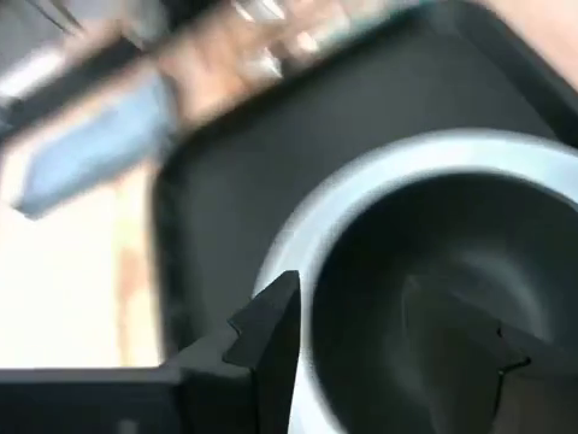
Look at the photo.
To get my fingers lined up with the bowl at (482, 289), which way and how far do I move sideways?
Right: 10.1 cm.
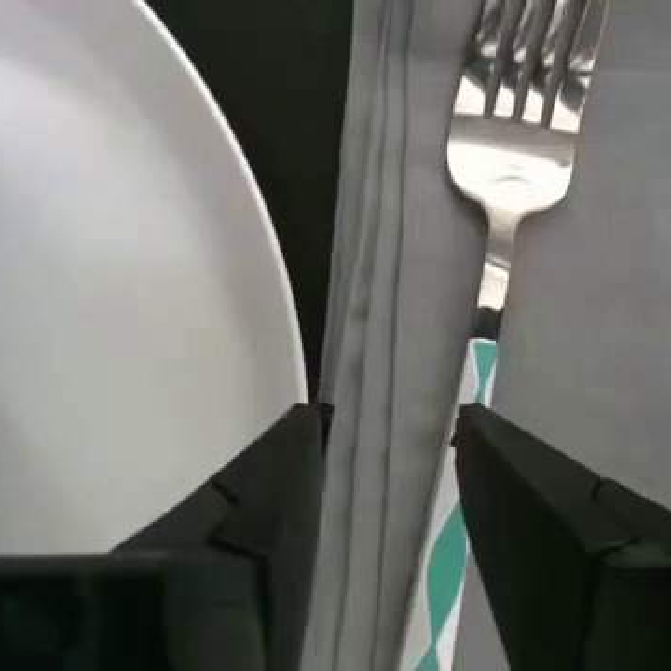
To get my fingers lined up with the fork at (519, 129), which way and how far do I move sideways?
Right: 2.9 cm.
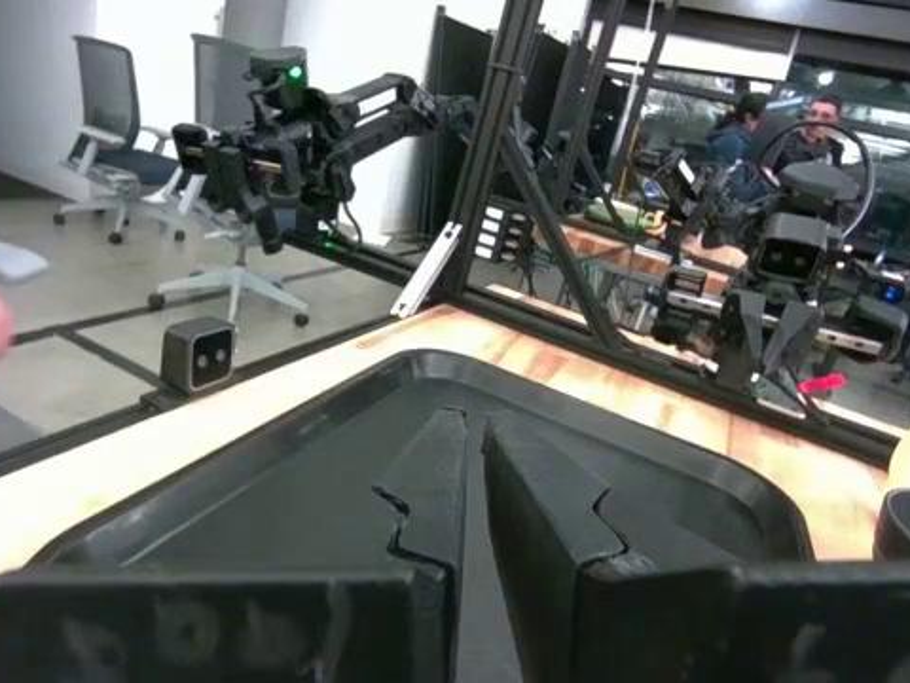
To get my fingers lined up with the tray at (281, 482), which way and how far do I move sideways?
Left: 10.7 cm.
